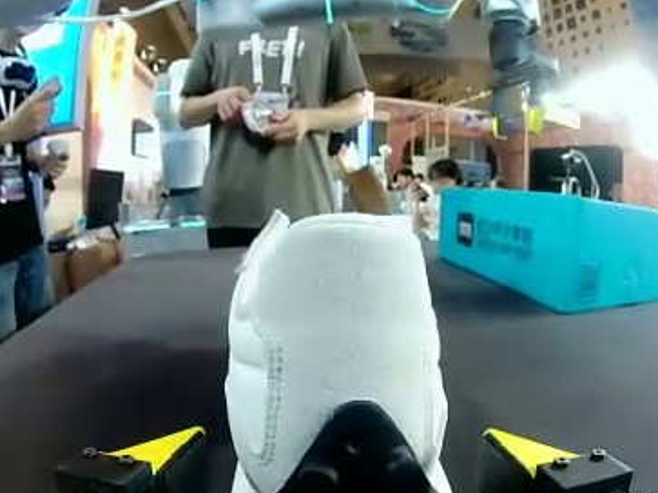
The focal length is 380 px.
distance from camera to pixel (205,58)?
96.0 cm.
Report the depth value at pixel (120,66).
408.4 cm.
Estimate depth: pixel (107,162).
414.5 cm.
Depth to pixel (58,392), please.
22.0 cm.
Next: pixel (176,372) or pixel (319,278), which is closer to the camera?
Pixel (319,278).
